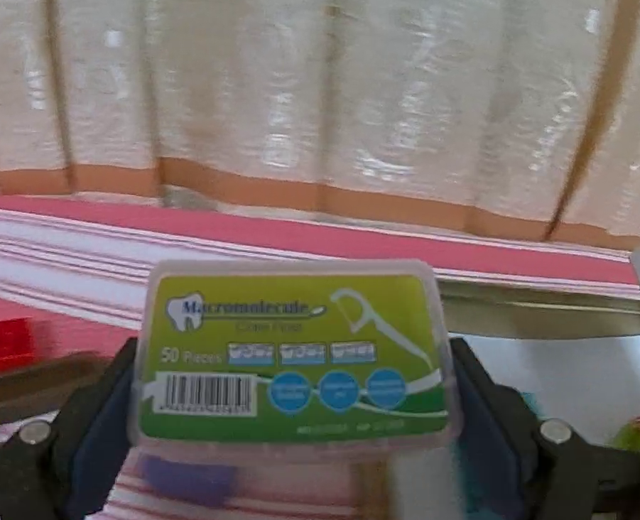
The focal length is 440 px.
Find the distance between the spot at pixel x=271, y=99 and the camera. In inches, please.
13.7 in.
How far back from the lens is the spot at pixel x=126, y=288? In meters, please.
0.290 m.
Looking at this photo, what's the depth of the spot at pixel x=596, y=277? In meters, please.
0.412 m.
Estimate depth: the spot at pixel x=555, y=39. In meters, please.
0.330 m.
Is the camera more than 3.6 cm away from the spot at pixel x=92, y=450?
Yes.
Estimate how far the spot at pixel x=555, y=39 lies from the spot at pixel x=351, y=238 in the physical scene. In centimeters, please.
28.0 cm.
